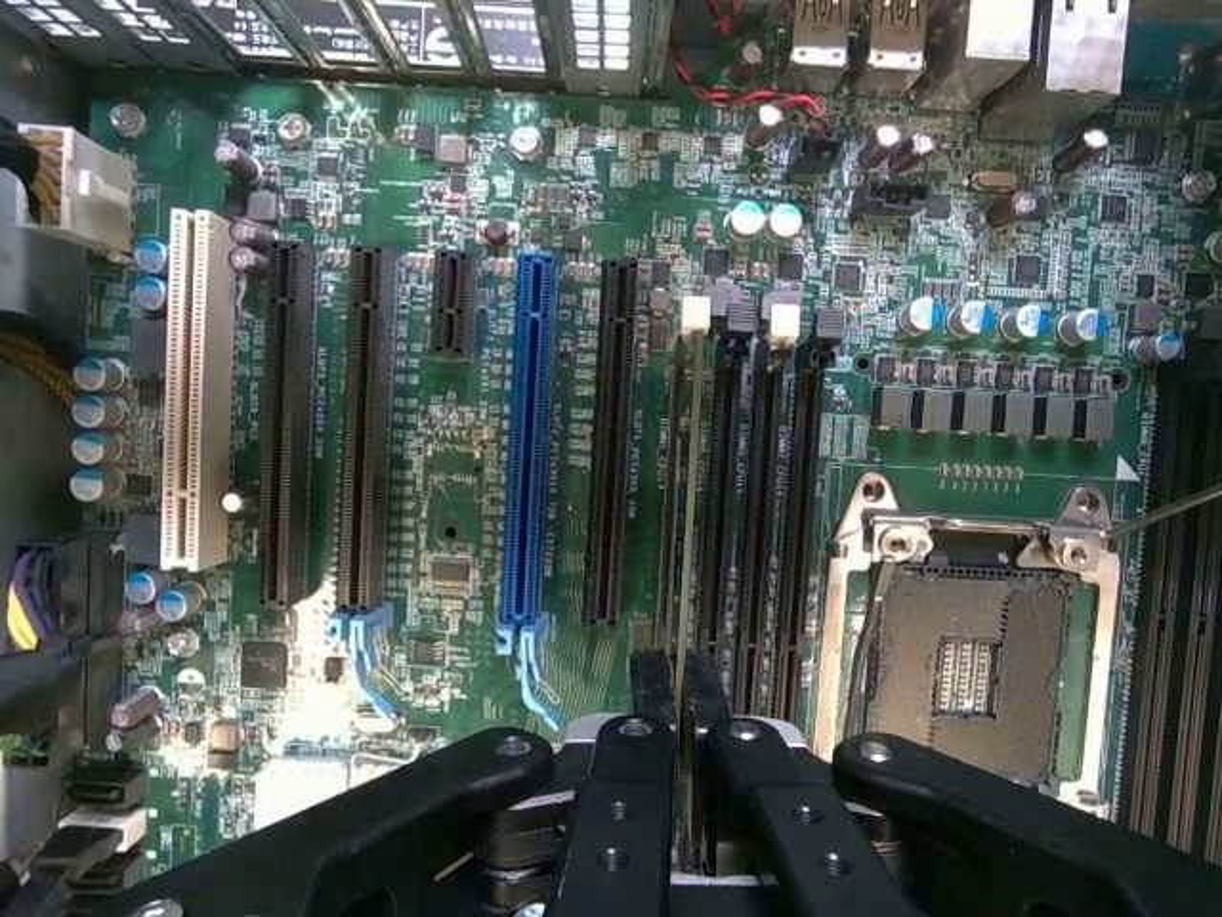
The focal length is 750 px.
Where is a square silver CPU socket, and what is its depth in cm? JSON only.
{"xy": [974, 660], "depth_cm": 19.3}
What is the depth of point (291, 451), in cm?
18.3
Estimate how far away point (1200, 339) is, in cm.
18.6
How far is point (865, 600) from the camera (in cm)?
19.2
